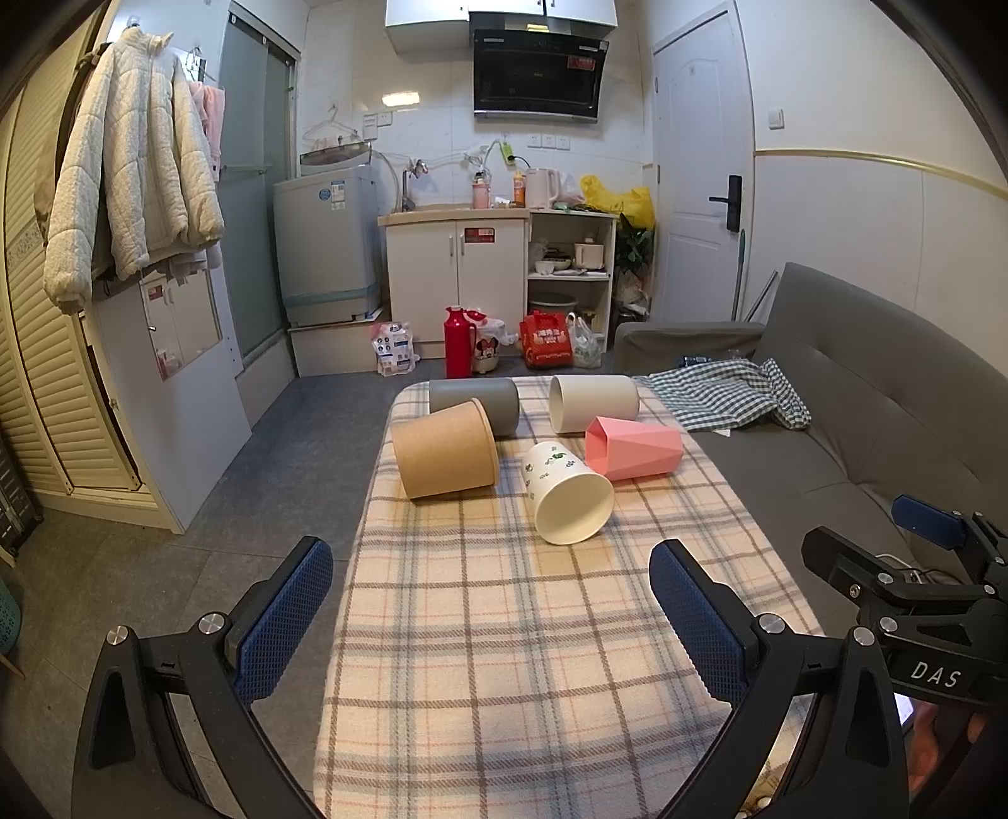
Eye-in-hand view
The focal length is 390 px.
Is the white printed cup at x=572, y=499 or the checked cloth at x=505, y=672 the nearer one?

the checked cloth

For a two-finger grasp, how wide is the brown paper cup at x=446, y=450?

~89mm

